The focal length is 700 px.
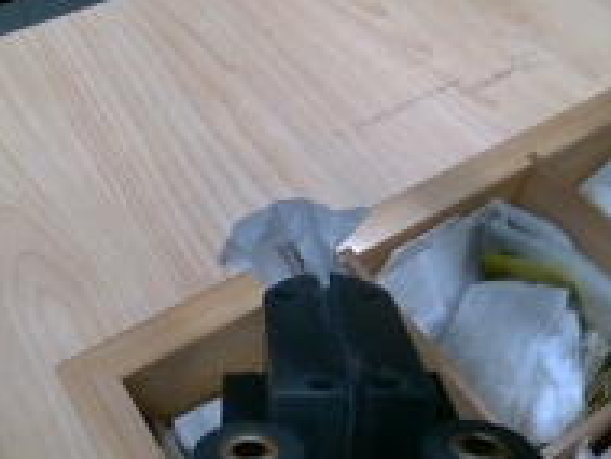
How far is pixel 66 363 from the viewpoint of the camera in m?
0.16

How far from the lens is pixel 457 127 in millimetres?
333

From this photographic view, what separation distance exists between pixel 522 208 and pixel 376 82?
15.2cm

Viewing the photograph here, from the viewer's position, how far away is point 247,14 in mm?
384

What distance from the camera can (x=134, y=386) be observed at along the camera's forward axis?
166 millimetres

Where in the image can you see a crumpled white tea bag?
(286, 240)

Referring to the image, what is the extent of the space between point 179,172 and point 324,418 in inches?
9.44

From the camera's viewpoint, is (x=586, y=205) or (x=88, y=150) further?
(x=88, y=150)

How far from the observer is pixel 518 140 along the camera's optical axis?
0.721 feet

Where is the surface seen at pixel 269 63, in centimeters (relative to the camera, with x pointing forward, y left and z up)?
(35.8, 1.8, 8.3)

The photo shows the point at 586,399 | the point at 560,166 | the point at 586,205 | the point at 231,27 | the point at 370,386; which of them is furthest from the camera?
the point at 231,27

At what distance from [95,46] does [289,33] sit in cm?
10.0

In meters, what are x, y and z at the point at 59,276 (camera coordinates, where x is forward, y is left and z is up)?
(0.269, 0.097, -0.018)

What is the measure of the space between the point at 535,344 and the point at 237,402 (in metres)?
0.11

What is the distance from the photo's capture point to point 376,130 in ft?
1.08

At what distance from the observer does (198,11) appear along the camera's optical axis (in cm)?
38.4

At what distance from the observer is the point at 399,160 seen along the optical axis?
1.044 ft

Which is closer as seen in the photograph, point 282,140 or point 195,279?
point 195,279
